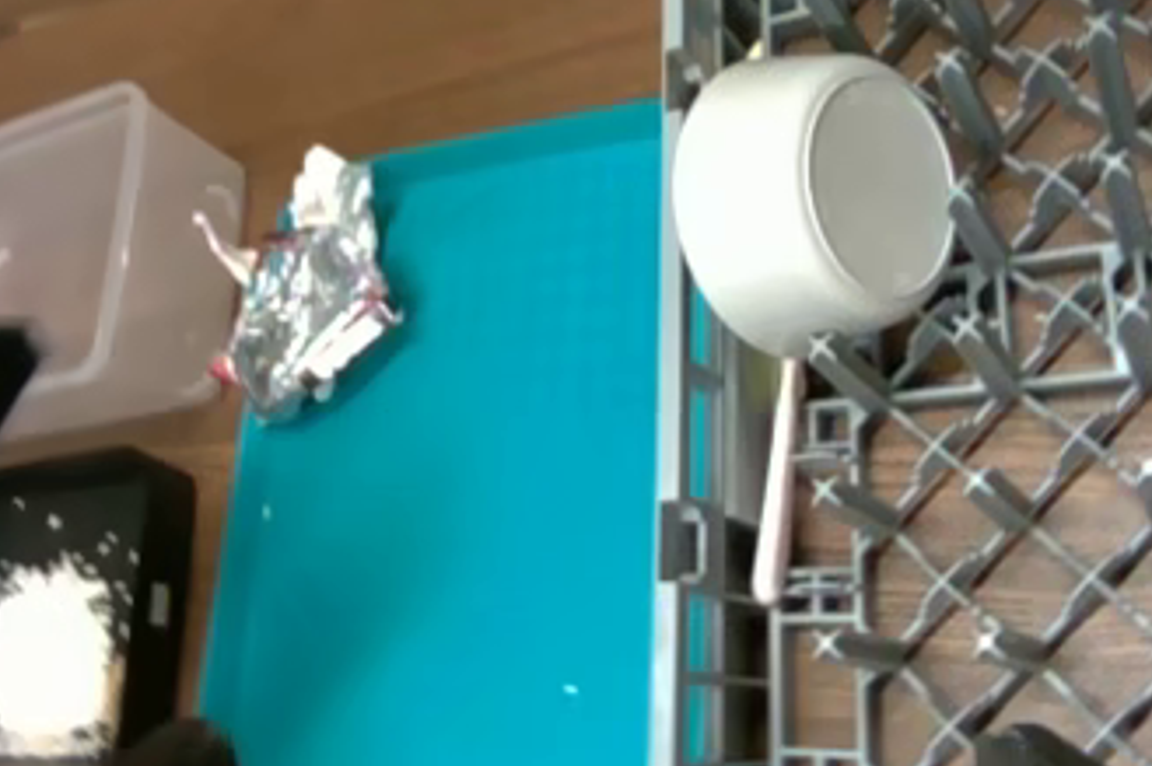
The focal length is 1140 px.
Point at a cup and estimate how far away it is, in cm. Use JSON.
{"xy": [810, 194], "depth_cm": 40.6}
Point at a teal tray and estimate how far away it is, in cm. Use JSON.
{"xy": [428, 631], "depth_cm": 57.2}
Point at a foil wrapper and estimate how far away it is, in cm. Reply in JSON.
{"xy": [320, 316], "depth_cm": 61.3}
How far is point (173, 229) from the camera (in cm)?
66.9
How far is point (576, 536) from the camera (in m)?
0.544
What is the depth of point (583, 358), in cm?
57.0
